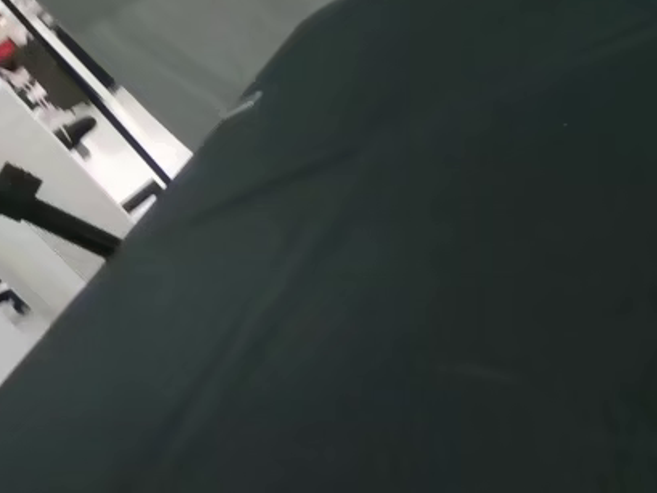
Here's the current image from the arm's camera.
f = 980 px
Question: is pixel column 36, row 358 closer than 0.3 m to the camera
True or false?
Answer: false

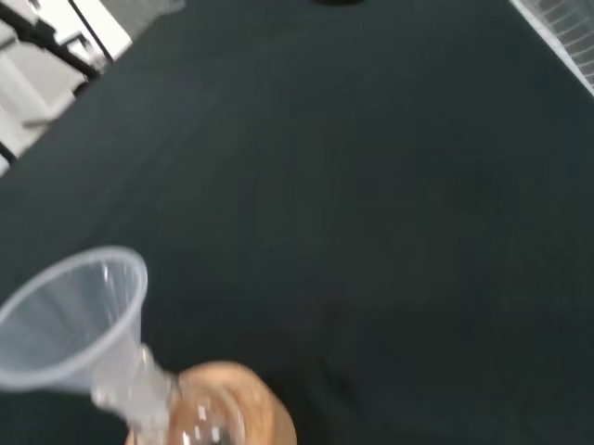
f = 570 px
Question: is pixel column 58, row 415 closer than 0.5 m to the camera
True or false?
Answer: true

